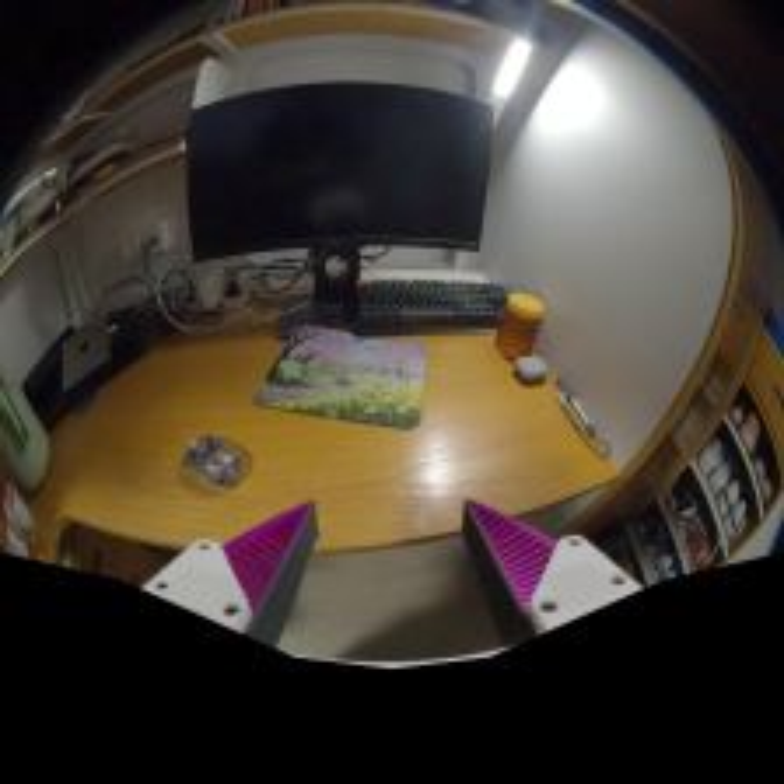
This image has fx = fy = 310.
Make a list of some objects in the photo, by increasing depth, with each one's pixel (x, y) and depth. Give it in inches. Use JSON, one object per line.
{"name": "black computer monitor", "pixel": [306, 166], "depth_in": 15.3}
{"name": "silver pen", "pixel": [572, 400], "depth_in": 19.5}
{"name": "floral mouse pad", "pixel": [323, 372], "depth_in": 20.2}
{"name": "orange jar yellow lid", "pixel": [523, 306], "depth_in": 20.9}
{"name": "black keyboard", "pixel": [383, 306], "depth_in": 23.3}

